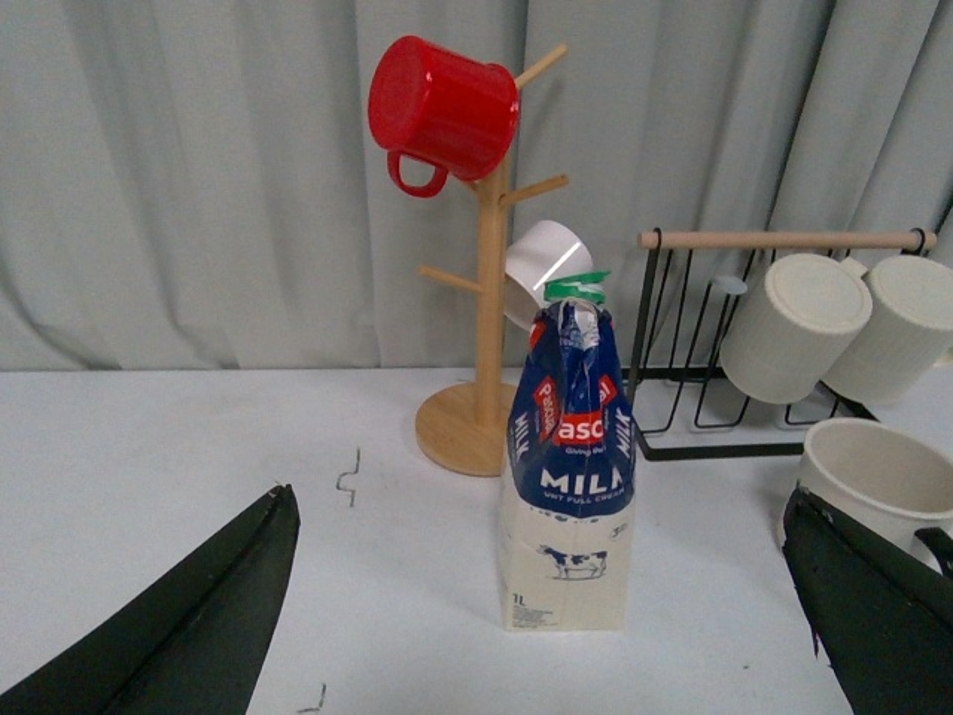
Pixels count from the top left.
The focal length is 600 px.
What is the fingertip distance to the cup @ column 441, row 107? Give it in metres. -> 0.293 metres.
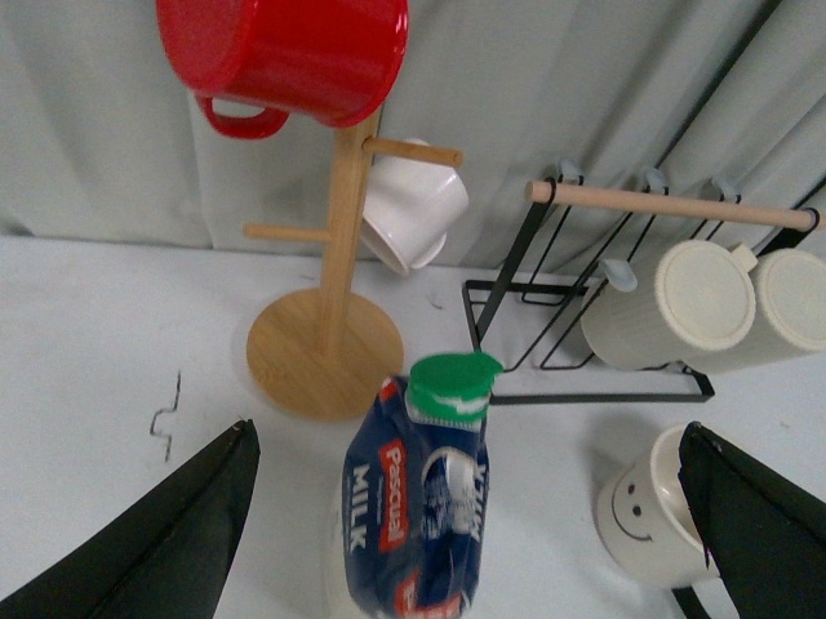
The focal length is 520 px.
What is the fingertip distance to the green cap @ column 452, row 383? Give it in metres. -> 0.081 metres.
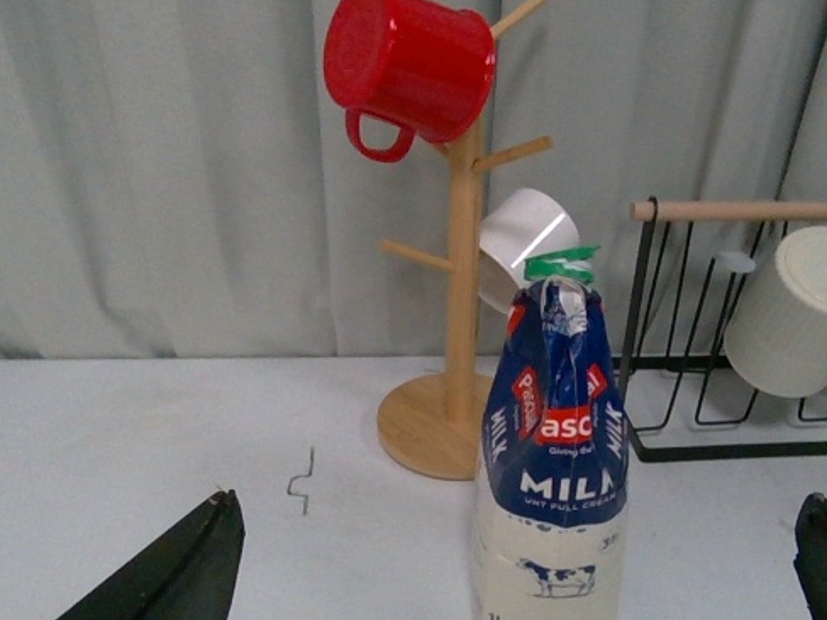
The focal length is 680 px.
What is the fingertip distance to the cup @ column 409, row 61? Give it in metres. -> 0.293 metres.
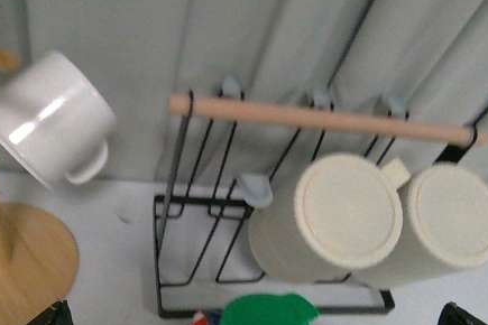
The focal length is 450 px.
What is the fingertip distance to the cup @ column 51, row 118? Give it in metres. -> 0.220 metres.
